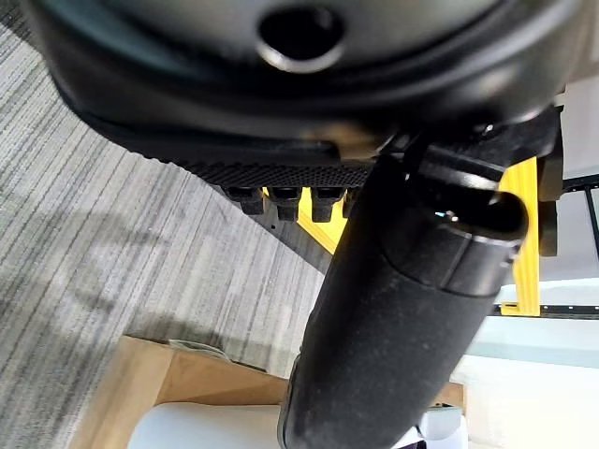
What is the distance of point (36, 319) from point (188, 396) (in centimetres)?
23.5

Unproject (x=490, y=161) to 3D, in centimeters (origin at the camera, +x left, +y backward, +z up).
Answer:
(-3.6, -5.8, 1.5)

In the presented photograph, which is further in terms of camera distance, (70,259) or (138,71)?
(70,259)

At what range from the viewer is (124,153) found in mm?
493

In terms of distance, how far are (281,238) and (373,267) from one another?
75.4 cm

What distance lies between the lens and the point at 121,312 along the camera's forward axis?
46.8 centimetres

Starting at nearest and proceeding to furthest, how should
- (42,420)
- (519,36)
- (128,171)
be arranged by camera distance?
(519,36) < (42,420) < (128,171)

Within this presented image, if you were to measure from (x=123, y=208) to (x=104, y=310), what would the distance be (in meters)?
0.169

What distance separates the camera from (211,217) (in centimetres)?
62.4

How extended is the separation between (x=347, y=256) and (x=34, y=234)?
513mm

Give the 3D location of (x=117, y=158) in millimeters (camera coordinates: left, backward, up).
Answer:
(332, -486, 131)

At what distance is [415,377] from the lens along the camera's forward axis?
7.3 centimetres

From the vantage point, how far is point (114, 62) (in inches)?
1.82

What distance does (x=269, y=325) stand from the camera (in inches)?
29.32

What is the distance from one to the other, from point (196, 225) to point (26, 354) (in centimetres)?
31.4

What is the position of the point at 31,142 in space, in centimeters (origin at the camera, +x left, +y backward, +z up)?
(40.2, -40.2, 13.3)

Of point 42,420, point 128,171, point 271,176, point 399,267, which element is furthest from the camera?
point 128,171

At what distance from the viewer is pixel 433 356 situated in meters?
0.070

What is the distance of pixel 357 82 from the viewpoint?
48 mm

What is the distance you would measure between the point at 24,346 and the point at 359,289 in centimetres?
51.7

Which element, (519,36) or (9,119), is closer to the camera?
(519,36)

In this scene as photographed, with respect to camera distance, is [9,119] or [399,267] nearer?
[399,267]

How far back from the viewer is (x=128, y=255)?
48.4 cm
